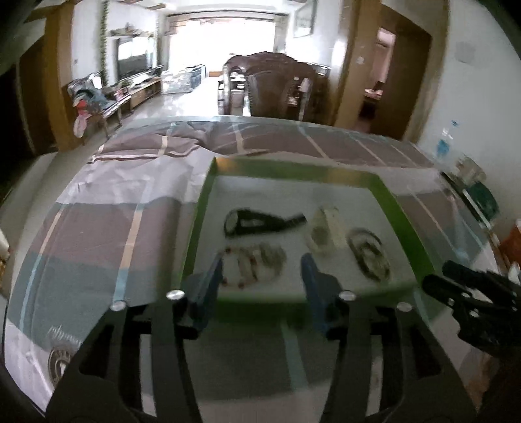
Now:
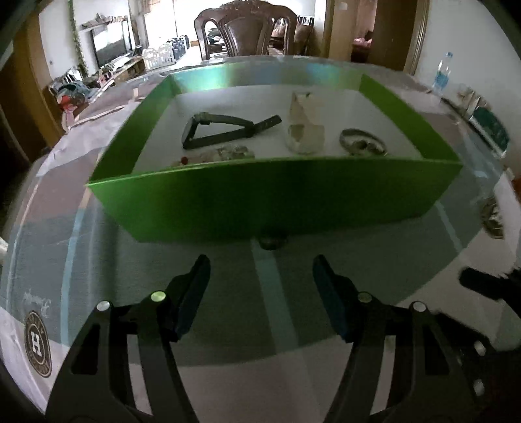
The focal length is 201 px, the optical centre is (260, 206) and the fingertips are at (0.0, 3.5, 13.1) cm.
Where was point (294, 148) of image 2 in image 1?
[313, 248]
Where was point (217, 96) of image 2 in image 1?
[254, 185]
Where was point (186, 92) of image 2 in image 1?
[227, 175]
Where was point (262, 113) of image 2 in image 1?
[290, 207]
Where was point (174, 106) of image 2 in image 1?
[216, 187]
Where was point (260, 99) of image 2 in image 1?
[290, 194]
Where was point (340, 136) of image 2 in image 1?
[349, 233]
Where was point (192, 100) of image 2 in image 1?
[231, 184]
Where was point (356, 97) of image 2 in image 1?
[365, 194]
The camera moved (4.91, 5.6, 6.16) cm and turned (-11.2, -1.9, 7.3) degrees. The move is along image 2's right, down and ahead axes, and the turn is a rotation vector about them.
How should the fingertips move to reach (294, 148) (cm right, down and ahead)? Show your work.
In image 1: (313, 248)
Lens distortion: too large to triangulate
Estimated depth: about 19.9 cm
Right of the camera: about 3.5 cm
Down from the camera: about -6.0 cm
Offset = (right, down, depth) - fingertips = (3.5, -6.0, 19.9) - (0.0, 3.5, 13.1) = (3.5, -9.5, 6.8) cm
If I closed now, would that point be between the fingertips? no
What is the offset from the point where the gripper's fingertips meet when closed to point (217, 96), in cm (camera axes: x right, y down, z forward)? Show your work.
In image 1: (254, 185)
Lens distortion: too large to triangulate
Estimated depth: about 23.2 cm
Right of the camera: about -5.7 cm
Down from the camera: about -14.5 cm
Offset = (right, down, depth) - fingertips = (-5.7, -14.5, 23.2) - (0.0, 3.5, 13.1) = (-5.7, -18.0, 10.1) cm
If I closed now, would that point be between the fingertips? no
